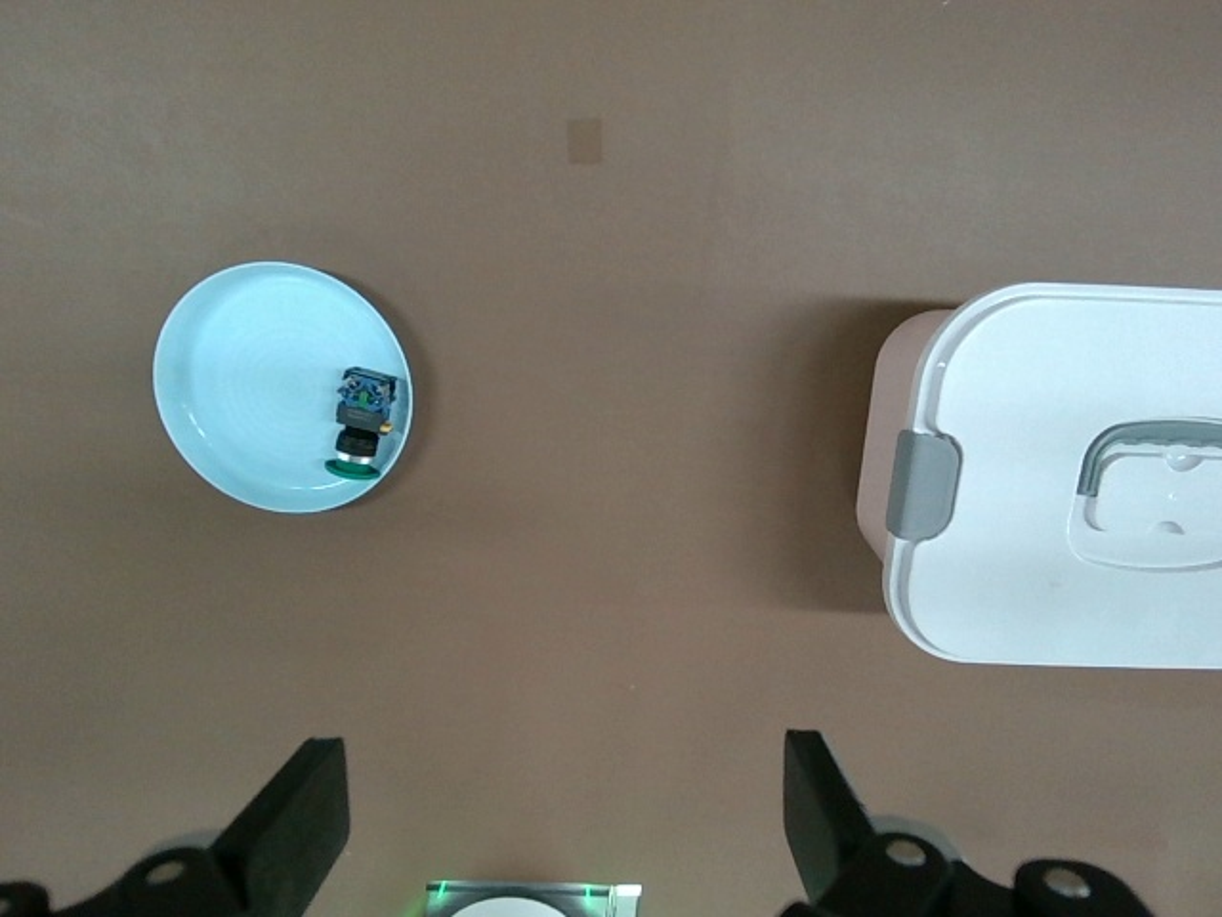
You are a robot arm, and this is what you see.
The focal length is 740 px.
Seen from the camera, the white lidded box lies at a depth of 16.5 in.
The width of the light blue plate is 7.3 in.
